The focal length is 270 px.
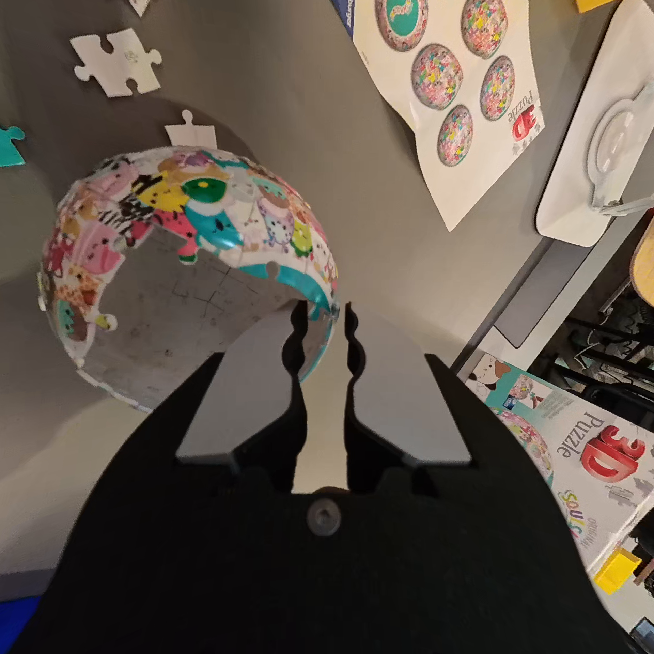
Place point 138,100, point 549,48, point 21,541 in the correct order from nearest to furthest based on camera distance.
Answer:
1. point 138,100
2. point 21,541
3. point 549,48

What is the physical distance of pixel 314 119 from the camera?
19.8 cm

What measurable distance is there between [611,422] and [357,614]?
366 millimetres

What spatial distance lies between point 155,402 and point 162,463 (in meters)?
0.066

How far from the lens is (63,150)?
0.152 meters

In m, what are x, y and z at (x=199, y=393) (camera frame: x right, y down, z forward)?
(-0.036, 0.019, 0.078)

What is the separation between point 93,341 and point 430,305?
298mm

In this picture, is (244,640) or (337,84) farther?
(337,84)

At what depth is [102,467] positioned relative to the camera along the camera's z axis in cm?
22.3

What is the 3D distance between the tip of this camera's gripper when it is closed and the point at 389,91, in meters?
0.190

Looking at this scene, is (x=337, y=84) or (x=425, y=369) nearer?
(x=425, y=369)

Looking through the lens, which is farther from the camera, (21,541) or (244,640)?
(21,541)

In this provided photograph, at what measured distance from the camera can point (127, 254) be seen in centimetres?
8.3

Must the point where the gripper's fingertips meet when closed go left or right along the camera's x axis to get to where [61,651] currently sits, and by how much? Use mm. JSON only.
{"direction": "left", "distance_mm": 34}

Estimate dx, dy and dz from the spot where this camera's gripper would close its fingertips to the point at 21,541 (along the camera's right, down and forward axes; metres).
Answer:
(-0.241, 0.180, 0.074)

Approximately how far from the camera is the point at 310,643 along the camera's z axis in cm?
3.7

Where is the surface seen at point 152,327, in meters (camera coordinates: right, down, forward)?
(-0.060, 0.000, 0.093)

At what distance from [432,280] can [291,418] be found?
0.893 feet

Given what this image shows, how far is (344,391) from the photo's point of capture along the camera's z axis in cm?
30.7

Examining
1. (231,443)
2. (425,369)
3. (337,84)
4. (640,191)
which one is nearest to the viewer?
(231,443)

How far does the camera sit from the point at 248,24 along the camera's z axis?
0.541 ft

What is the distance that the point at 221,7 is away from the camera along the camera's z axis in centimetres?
15.7

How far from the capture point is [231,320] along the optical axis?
0.099 meters

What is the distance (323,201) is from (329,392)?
189 millimetres

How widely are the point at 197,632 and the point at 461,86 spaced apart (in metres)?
0.332

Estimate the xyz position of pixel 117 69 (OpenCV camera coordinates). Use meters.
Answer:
(-0.113, -0.139, 0.148)

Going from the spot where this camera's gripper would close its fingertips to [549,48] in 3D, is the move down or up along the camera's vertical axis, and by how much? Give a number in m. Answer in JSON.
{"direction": "up", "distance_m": 0.250}
